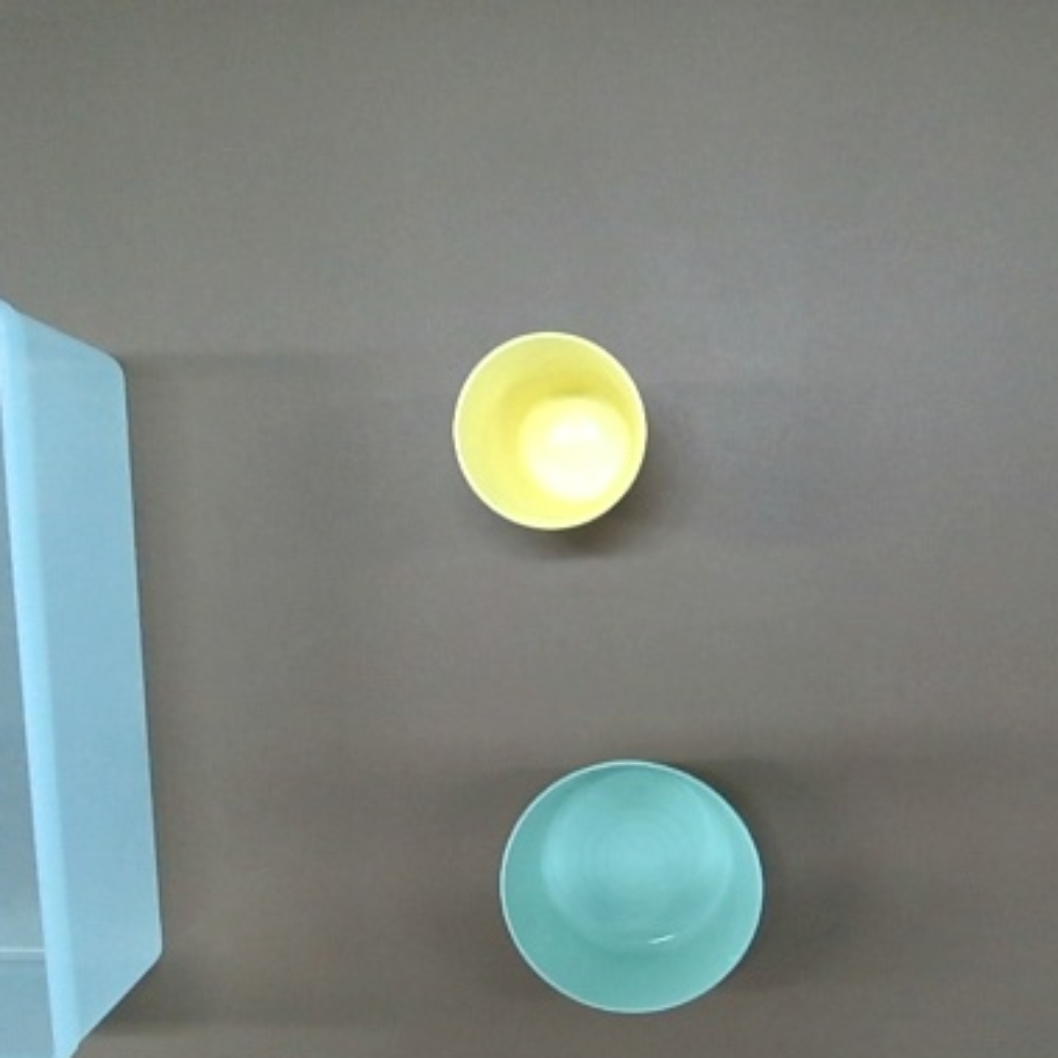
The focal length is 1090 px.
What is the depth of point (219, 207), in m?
0.496
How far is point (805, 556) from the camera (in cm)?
51.4
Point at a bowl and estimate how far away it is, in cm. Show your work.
Pixel: (629, 863)
Opposite edges: (501, 886), (760, 886)
Apparent size = 760 − 501 = 259 px
True size ≈ 12.2 cm
Distance = focal length × true size ÷ apparent size = 1090 × 12.2 ÷ 259 = 51.3 cm
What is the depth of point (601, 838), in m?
0.536
